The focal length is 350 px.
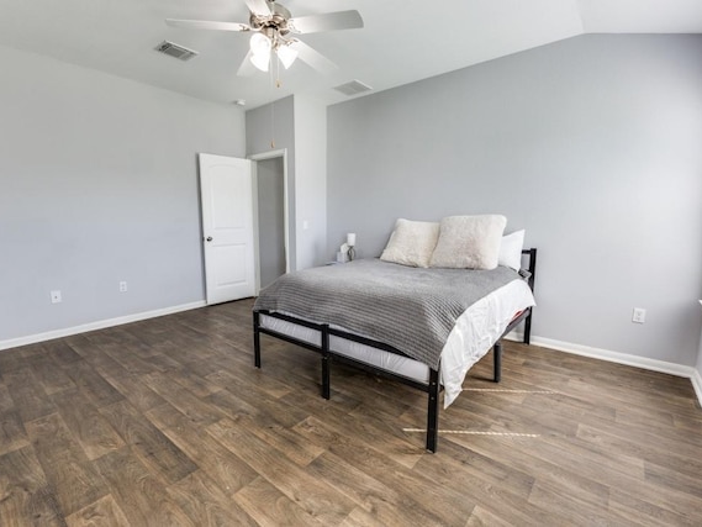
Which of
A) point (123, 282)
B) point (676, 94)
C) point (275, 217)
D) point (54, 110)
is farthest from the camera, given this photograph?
point (275, 217)

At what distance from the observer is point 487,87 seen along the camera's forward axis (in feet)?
11.0

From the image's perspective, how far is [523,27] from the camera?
273cm

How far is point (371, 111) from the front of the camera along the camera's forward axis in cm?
416

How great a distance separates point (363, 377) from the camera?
2591 millimetres

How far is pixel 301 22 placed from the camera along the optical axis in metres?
2.00

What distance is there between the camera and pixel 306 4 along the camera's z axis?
2.34 metres

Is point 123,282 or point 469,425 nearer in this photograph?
point 469,425

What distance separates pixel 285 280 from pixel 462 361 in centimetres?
133

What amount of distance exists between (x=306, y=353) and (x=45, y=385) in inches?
75.5

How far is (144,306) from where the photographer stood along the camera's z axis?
3.97 metres

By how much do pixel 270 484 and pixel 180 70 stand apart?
374cm

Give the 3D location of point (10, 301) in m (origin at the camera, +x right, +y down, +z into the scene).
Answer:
(-3.13, 0.35, 3.02)

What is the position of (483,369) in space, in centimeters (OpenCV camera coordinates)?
(103, 84, 278)

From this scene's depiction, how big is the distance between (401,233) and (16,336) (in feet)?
12.5

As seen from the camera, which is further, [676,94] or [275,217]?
[275,217]

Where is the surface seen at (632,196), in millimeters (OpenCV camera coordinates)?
(2180, -518, 2804)

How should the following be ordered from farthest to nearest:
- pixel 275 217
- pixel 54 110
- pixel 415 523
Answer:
pixel 275 217
pixel 54 110
pixel 415 523

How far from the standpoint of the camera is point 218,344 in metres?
3.20

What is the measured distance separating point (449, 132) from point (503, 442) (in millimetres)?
2880

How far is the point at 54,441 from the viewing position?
179 cm

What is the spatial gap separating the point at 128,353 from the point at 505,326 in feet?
10.2

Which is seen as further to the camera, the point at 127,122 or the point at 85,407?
the point at 127,122
